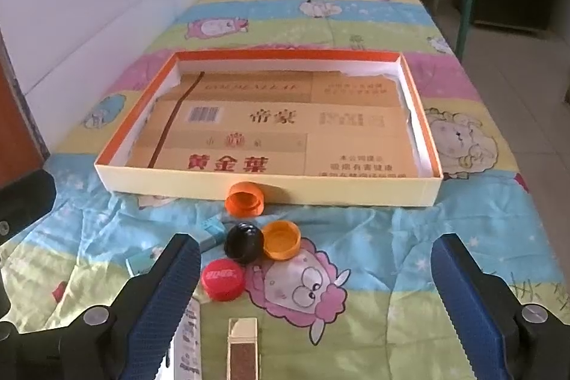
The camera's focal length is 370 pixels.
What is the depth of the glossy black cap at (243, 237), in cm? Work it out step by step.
True size ≈ 3.2 cm
Endpoints: (243, 222), (243, 266)
Size in pixels = 266 − 222 = 44 px
Distance = focal length × true size / size in pixels = 370 × 3.2 / 44 = 26.9 cm
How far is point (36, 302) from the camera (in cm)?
20.6
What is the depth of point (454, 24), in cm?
203.3
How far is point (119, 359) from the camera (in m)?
0.060
